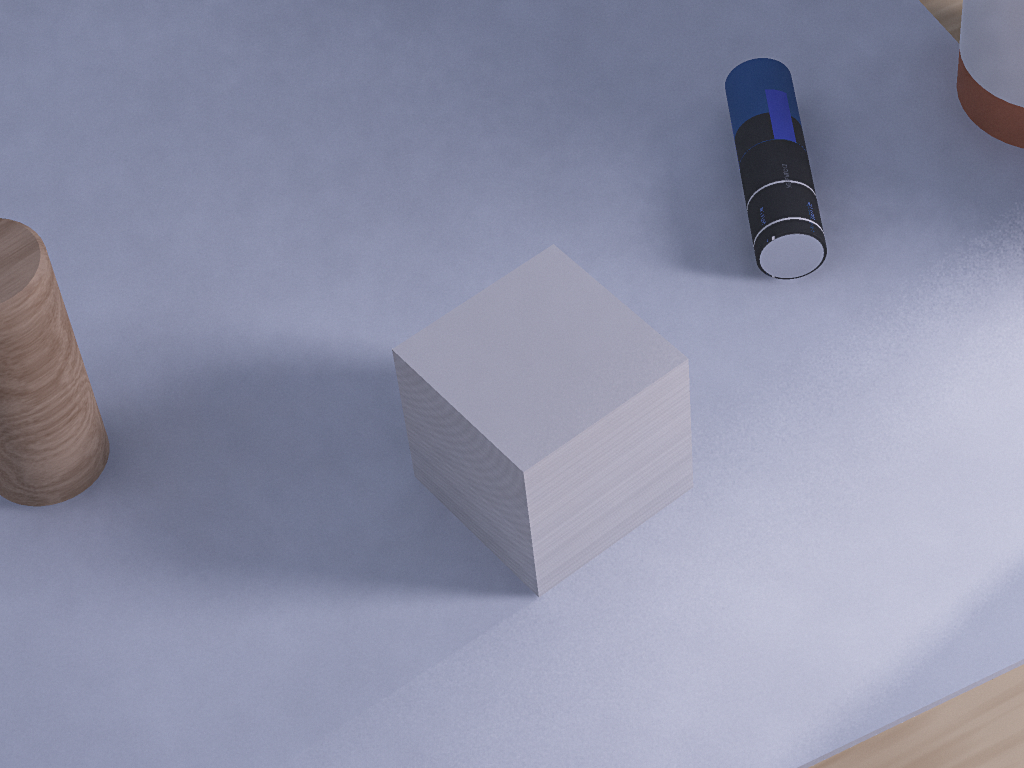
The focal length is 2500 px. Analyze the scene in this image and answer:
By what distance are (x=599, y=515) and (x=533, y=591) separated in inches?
0.96

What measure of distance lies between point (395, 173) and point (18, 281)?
145 mm

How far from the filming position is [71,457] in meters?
0.607

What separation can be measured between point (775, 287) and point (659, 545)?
0.285ft

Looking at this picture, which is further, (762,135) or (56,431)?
(762,135)

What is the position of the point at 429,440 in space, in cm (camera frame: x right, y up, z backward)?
(-2.0, -1.3, -59.0)

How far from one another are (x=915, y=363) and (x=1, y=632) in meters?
0.234

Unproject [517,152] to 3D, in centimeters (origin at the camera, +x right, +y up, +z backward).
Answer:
(0.2, 6.3, -68.3)

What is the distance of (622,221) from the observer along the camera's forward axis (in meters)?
0.664

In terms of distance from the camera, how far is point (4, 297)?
0.563m

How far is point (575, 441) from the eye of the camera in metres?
0.558

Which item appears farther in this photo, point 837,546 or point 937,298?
point 937,298

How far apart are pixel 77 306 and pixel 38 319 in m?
0.088

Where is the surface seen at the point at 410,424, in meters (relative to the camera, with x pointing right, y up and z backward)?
(-0.024, -0.010, -0.595)

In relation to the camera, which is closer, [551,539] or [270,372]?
[551,539]

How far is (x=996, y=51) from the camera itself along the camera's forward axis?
2.132 feet

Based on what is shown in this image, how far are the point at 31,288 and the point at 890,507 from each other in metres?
0.208

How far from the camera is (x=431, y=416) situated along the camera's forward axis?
1.903ft

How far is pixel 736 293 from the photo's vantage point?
64.4 cm

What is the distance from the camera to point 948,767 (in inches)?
21.78

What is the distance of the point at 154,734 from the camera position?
1.878 ft
